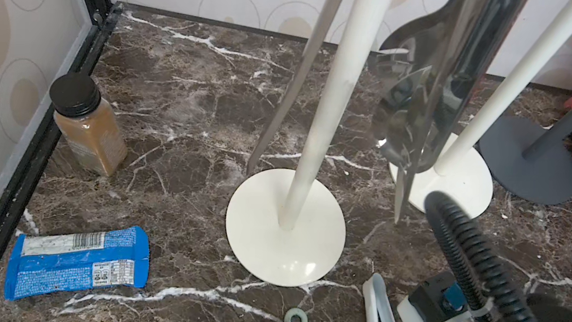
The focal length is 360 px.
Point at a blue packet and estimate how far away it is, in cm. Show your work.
Position in the image: (102, 259)
Edge pixels: (73, 234), (78, 290)
Size in the image = sqrt((78 - 73)**2 + (290 - 234)**2) = 56 px
True size ~ 5.3 cm
Depth = focal length * true size / size in the image = 360 * 5.3 / 56 = 34.1 cm
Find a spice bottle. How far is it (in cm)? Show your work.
Position in the image: (84, 117)
Edge pixels: (65, 137), (112, 111)
Size in the image = sqrt((112 - 65)**2 + (137 - 111)**2) = 54 px
True size ~ 5.3 cm
Depth = focal length * true size / size in the image = 360 * 5.3 / 54 = 35.3 cm
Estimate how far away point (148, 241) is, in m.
0.38
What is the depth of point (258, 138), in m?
0.47
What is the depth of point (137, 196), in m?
0.41
